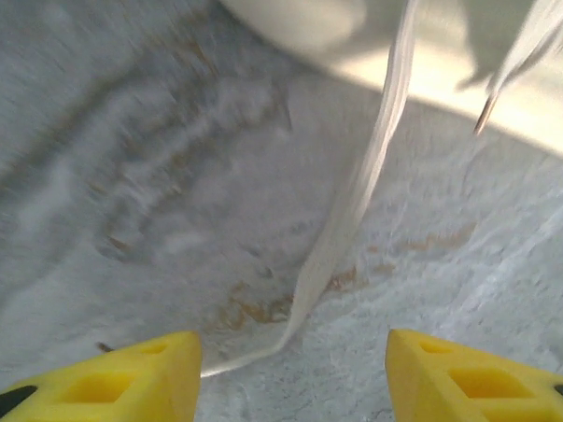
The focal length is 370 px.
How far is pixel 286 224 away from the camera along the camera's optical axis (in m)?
0.159

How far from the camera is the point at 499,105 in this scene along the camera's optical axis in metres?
0.147

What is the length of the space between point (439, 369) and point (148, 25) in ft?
0.564

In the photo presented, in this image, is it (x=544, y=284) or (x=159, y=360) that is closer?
(x=159, y=360)

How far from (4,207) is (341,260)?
0.504ft

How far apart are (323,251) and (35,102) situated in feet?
0.477

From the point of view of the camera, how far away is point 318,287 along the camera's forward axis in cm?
15.9

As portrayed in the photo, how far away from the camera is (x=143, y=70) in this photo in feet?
0.535

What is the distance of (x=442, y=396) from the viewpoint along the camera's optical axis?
6.1 centimetres

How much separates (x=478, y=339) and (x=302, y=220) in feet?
0.300

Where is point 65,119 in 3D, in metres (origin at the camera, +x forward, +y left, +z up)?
(0.165, 0.097, 0.041)

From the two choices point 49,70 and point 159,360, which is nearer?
point 159,360

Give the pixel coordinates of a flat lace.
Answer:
[358,193]

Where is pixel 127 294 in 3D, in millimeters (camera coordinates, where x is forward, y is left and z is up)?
(163, 69, -37)

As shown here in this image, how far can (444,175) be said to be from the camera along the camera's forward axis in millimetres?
156

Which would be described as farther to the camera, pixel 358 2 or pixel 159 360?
pixel 358 2

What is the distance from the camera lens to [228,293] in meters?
0.161

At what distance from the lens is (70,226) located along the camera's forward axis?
6.49 inches
